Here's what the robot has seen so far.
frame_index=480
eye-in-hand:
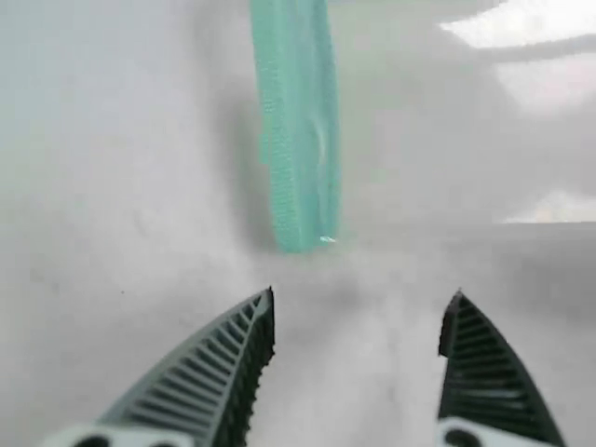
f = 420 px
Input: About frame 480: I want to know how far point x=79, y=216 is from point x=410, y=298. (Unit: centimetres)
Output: Around 15.2 cm.
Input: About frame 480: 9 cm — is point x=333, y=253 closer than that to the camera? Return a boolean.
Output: False
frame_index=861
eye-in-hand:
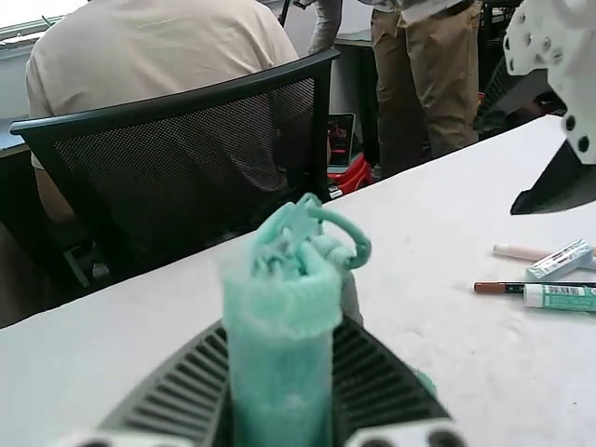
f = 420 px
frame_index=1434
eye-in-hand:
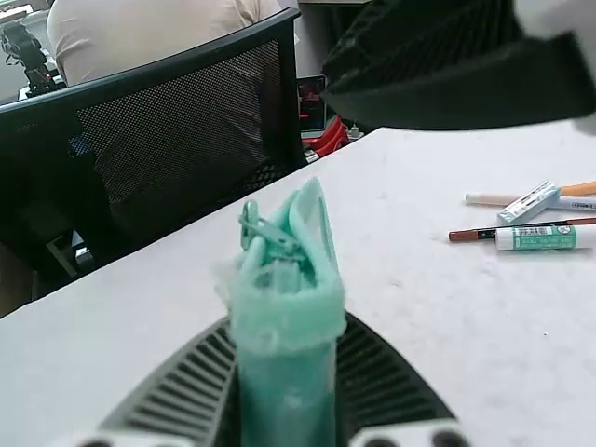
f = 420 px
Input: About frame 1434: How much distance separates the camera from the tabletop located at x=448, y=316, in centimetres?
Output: Around 34.2 cm.
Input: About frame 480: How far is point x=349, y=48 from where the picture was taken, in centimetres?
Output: Estimated at 19.2 cm.
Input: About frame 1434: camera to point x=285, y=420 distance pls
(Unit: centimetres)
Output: Estimated at 9.8 cm.
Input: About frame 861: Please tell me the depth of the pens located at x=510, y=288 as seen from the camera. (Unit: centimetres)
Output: The depth is 38.2 cm.
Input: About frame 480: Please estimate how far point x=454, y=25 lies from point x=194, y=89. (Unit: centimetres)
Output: It's about 12.2 cm.
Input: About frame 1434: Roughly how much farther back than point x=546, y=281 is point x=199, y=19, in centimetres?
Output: Estimated 36.9 cm.
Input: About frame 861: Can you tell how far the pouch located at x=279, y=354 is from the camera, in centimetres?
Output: Maybe 8.7 cm.
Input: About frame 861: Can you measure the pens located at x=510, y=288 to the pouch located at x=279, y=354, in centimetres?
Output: About 35.5 cm, straight-line.
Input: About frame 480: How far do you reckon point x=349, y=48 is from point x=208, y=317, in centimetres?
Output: About 13.5 cm apart.
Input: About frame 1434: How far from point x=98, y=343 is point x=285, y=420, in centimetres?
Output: About 37.7 cm apart.
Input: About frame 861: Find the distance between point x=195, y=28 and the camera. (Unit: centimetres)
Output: 71.5 cm, roughly.
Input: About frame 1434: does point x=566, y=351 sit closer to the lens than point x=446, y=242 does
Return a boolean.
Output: True
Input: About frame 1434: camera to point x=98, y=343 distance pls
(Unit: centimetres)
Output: Somewhere near 41.3 cm.
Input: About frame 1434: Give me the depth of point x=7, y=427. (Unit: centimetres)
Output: Maybe 35.5 cm.
